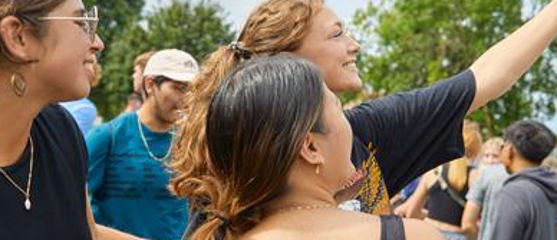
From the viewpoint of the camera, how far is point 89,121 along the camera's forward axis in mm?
5806

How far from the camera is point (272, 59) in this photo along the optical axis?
1.83 m

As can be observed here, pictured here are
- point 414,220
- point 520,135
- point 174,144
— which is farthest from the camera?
point 520,135

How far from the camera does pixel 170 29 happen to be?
41.0 metres

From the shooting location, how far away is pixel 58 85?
2.06 m

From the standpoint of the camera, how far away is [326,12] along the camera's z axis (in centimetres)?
264

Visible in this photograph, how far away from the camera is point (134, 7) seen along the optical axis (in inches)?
2589

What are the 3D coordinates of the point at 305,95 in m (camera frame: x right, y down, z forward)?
(0.06, -0.05, 1.74)

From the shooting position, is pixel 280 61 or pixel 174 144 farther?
pixel 174 144

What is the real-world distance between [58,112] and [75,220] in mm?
398

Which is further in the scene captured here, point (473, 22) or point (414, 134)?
point (473, 22)

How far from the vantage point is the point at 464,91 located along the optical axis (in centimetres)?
260

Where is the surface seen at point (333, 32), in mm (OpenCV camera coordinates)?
(188, -297, 2611)

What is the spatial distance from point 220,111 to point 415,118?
3.23 feet

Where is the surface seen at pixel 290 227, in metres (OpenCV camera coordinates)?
(0.03, 0.23, 1.69)

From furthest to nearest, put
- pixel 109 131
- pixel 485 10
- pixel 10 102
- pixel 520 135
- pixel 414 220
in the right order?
pixel 485 10 → pixel 520 135 → pixel 109 131 → pixel 10 102 → pixel 414 220

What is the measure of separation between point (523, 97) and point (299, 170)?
134 ft

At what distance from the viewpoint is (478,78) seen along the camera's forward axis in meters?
2.67

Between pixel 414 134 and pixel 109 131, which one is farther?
pixel 109 131

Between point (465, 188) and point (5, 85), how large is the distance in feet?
18.3

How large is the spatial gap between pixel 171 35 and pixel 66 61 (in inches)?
1546

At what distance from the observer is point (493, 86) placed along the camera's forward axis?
105 inches

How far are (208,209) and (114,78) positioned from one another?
44.2 m
